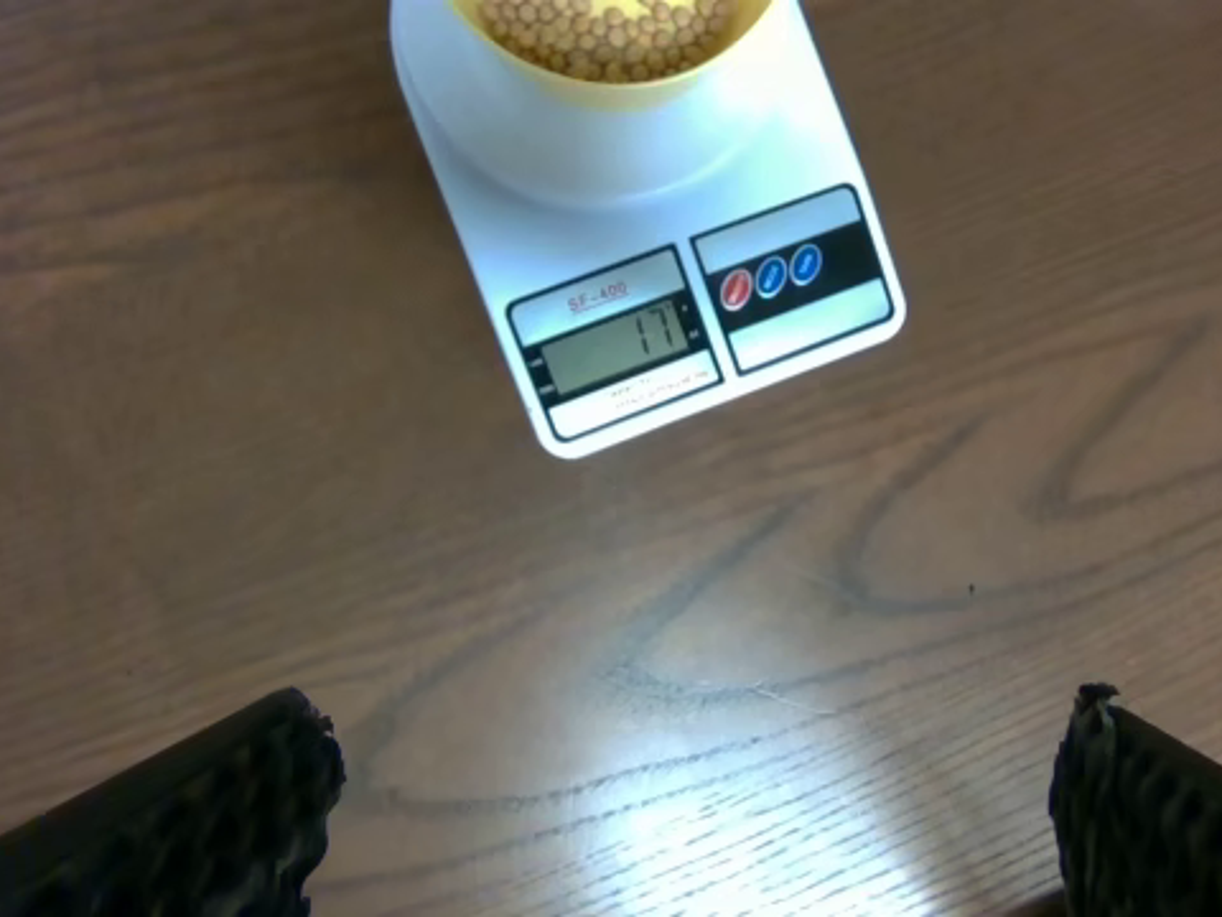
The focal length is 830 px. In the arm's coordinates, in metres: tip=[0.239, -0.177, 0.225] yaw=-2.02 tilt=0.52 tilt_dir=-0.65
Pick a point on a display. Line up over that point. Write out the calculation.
Display: at (632, 340)
Going straight down, the gripper lands at: (630, 575)
Error right in the picture ≈ -0.001 m
Error up in the picture ≈ 0.089 m
Picture right, in the arm's axes = (cos(yaw), sin(yaw)) = (cos(-2.02), sin(-2.02)) = (-0.434, -0.901)
Picture up, in the arm's axes = (-sin(yaw), cos(yaw)) = (0.901, -0.434)
Move = error right × picture right + error up × picture up = -0.001 × (-0.434, -0.901) + 0.089 × (0.901, -0.434) = (0.081, -0.038) m
Goal = tip + move = (0.239, -0.177) + (0.081, -0.038) = (0.320, -0.215) m
Distance to move = √(0.081² + (-0.038)²) = 0.089 m
Lined up to begin with (within 0.02 m)? 0.089 ≥ 0.02, so no
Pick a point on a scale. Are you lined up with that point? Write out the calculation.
Scale: at (665, 217)
Going straight down, the gripper lands at: (630, 575)
Error right in the picture ≈ 0.010 m
Error up in the picture ≈ 0.135 m
Picture right, in the arm's axes = (cos(yaw), sin(yaw)) = (cos(-2.02), sin(-2.02)) = (-0.434, -0.901)
Picture up, in the arm's axes = (-sin(yaw), cos(yaw)) = (0.901, -0.434)
Move = error right × picture right + error up × picture up = 0.010 × (-0.434, -0.901) + 0.135 × (0.901, -0.434) = (0.117, -0.068) m
Goal = tip + move = (0.239, -0.177) + (0.117, -0.068) = (0.356, -0.245) m
Distance to move = √(0.117² + (-0.068)²) = 0.135 m
Lined up (within 0.02 m)? 0.135 ≥ 0.02, so no
